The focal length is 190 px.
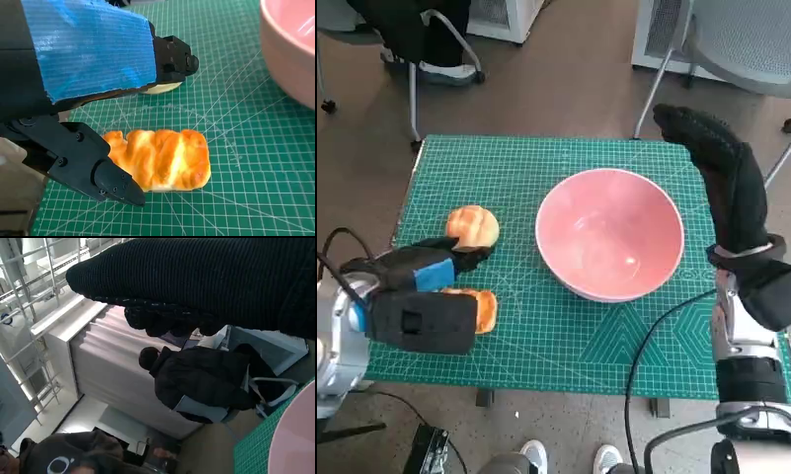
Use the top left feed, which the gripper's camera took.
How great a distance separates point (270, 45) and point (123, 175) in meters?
0.162

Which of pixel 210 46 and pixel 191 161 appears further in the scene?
pixel 210 46

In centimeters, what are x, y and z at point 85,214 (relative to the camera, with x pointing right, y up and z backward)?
(-7.3, -9.8, -19.6)

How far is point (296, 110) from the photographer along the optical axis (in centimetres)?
21.2

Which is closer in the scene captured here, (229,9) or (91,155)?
(91,155)

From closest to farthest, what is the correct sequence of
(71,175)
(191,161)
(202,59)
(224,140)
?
1. (71,175)
2. (191,161)
3. (224,140)
4. (202,59)

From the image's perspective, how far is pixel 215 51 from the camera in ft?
0.932

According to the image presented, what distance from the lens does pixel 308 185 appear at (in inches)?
6.84

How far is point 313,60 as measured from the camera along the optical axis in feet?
0.430

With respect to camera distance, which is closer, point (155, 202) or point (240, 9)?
point (155, 202)

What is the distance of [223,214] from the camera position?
0.174m

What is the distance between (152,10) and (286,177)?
1.168ft

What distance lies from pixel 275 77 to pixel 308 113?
0.200ft

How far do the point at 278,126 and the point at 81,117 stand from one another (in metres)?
0.243

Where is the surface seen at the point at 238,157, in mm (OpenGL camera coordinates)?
(84, -40, -198)

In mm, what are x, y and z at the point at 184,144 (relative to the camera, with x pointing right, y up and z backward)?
(25, -23, -171)

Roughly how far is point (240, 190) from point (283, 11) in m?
0.203

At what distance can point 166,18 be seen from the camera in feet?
1.153

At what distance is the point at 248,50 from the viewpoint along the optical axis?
0.896 feet

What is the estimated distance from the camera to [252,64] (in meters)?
0.258

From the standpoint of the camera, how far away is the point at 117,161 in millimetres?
173

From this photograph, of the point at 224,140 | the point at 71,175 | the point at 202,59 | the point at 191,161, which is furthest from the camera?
the point at 202,59

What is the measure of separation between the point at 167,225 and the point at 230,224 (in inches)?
2.18
